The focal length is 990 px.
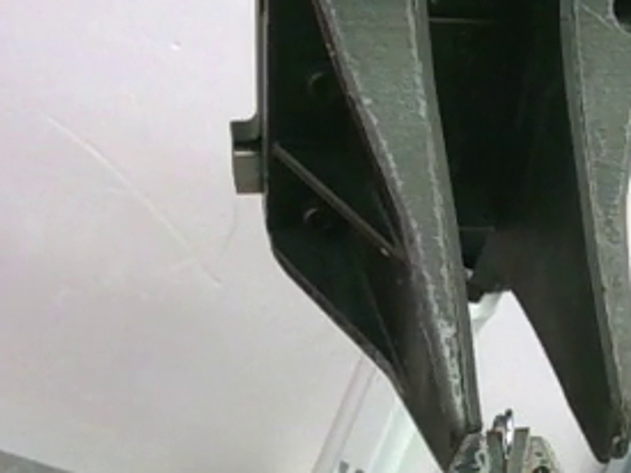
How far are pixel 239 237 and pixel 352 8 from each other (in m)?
0.720

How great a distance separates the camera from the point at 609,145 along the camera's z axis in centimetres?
17.3

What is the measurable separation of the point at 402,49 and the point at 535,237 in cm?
4.8

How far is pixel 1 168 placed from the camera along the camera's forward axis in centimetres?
89.9

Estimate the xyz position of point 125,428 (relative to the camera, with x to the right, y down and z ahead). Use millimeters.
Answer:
(-167, 175, 935)

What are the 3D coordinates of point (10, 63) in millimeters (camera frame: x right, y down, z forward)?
(-238, -137, 881)

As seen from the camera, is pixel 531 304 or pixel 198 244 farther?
pixel 198 244

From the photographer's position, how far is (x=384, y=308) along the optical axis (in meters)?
0.192

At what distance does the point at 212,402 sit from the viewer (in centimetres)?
92.2

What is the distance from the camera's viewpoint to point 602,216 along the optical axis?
168 mm

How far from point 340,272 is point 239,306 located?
69.9 centimetres

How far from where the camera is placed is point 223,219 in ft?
2.905

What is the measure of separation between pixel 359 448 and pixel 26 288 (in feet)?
1.404

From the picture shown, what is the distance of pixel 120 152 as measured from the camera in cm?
88.4

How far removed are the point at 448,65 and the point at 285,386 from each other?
726 millimetres

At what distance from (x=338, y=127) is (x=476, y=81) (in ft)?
0.104

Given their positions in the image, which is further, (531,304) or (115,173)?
(115,173)

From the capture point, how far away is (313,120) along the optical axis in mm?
201

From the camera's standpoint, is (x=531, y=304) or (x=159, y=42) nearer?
(x=531, y=304)

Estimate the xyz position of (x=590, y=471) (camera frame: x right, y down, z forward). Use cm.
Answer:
(25.9, 22.2, 89.7)

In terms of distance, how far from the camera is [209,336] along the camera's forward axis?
0.909m
